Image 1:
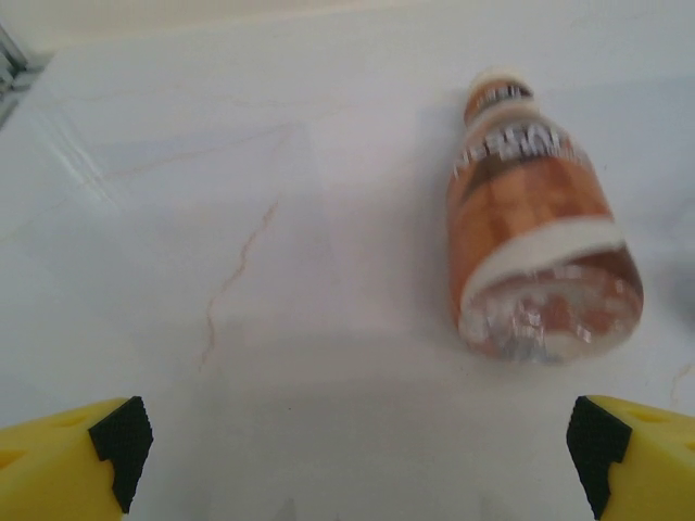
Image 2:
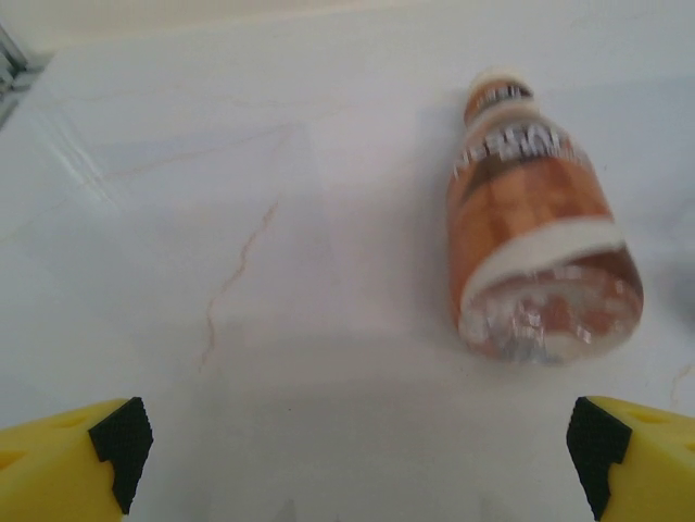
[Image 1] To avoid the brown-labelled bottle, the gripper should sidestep left.
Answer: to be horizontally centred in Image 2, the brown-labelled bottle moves left.
